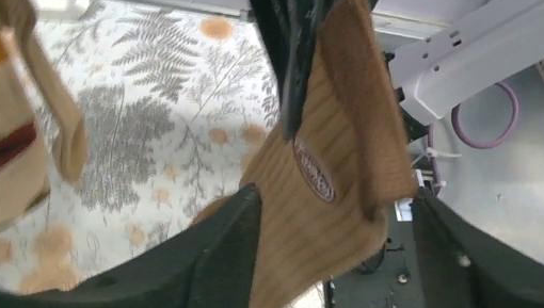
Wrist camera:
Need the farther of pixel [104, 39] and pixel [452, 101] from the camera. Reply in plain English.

Of pixel [104, 39] and pixel [452, 101], the one farther from the camera is pixel [104, 39].

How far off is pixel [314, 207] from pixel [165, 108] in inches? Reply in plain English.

Measured point to point, pixel [165, 108] and pixel [314, 207] are 15.2 inches apart.

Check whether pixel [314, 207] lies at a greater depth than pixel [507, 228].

No.

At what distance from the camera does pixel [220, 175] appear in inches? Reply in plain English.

From where the picture was taken, pixel [220, 175] is about 19.7 inches away.

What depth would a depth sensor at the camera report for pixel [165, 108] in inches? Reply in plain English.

Along the camera's viewing axis, pixel [165, 108] is 21.1 inches out.

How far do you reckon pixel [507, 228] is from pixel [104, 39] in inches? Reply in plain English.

Pixel [104, 39] lies at a distance from pixel [507, 228] of about 21.1 inches.

